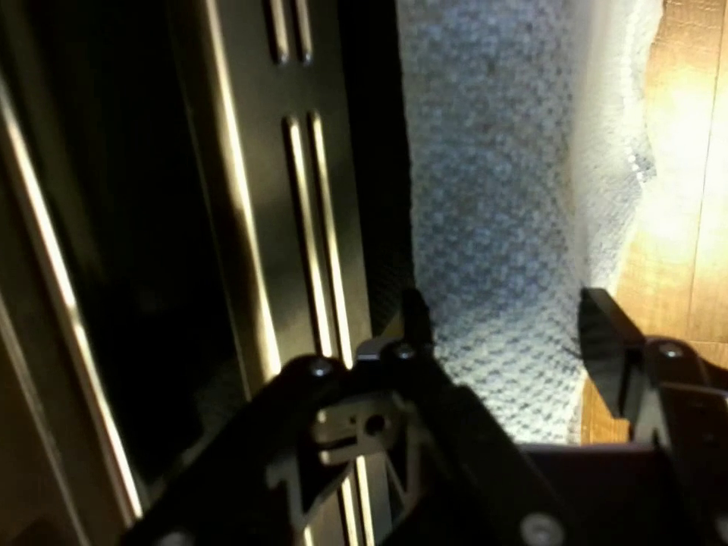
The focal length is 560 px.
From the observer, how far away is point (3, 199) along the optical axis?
0.094m

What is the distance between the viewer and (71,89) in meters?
0.097

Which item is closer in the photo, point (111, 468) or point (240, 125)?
point (111, 468)

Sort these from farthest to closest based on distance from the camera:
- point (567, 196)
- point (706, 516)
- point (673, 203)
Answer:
point (673, 203) > point (567, 196) > point (706, 516)

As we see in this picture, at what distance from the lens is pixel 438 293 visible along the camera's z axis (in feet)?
0.492

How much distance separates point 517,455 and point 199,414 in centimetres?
7.5

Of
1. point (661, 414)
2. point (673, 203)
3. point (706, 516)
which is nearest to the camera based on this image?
point (706, 516)

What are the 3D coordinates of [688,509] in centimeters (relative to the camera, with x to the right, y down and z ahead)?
(4.5, 3.3, 7.3)

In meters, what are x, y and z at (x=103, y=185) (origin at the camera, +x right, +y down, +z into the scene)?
(-0.046, -0.016, 0.104)

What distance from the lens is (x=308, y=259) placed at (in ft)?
0.569

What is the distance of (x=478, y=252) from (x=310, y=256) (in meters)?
0.056

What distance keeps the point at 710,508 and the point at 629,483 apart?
0.017 meters

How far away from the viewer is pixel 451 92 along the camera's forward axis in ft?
0.426

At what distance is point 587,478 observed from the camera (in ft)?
0.289

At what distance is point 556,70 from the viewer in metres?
0.128

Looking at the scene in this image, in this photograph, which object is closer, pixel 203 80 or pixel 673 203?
pixel 203 80

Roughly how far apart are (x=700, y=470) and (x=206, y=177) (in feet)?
0.361

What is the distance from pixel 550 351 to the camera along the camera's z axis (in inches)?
5.91

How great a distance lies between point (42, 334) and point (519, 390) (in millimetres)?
112

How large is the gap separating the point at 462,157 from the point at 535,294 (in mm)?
42

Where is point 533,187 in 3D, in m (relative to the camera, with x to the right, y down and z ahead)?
(0.043, -0.022, 0.137)

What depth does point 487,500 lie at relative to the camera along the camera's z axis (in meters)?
0.074

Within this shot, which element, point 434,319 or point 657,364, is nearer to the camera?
point 657,364
